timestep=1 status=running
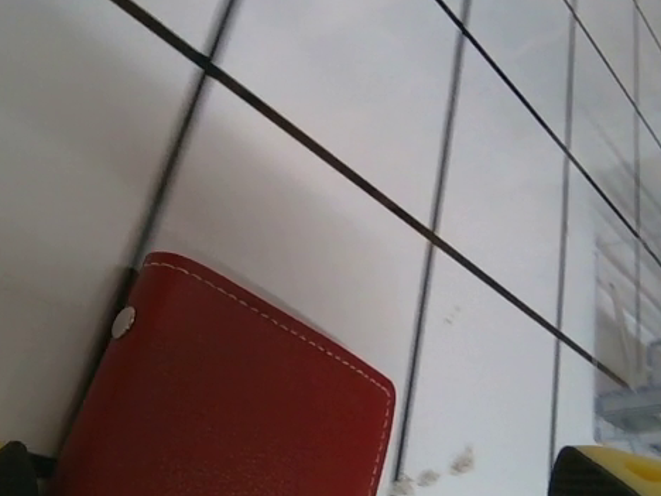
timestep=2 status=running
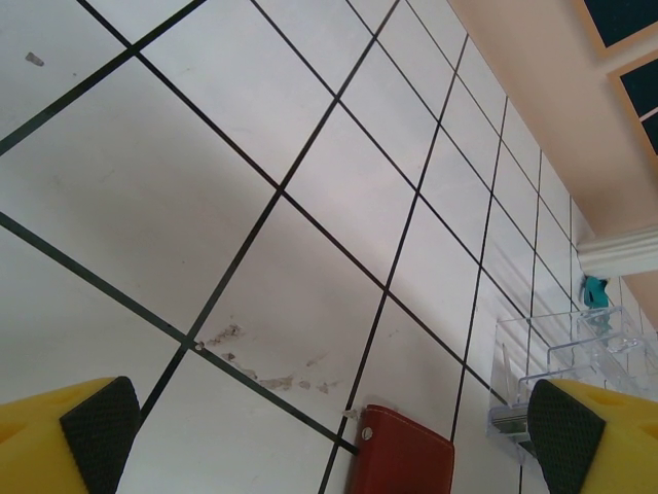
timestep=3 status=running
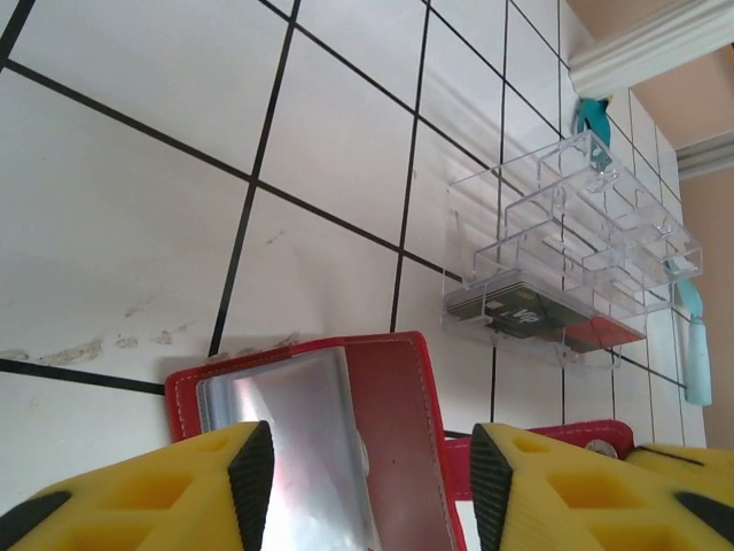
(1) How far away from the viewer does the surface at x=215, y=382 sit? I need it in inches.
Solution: 6.9 in
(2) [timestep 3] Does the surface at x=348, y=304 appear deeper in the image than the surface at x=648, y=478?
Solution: Yep
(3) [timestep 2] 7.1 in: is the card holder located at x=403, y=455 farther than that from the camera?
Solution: Yep
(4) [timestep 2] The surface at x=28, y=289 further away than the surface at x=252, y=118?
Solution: Nope
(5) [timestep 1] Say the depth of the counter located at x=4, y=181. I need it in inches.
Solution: 4.0 in
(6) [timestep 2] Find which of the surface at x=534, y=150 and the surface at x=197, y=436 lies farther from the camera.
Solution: The surface at x=534, y=150
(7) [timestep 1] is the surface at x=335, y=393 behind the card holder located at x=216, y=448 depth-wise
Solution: Yep
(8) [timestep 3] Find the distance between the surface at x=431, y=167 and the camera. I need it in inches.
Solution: 12.1 in
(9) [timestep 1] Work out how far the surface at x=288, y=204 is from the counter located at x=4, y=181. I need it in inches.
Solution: 2.8 in
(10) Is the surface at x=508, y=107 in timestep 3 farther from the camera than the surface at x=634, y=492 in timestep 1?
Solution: Yep
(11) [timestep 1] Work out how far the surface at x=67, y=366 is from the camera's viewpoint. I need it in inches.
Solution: 4.1 in
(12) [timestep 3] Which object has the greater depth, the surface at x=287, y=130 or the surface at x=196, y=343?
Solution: The surface at x=287, y=130
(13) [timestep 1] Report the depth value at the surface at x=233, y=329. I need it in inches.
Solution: 4.5 in
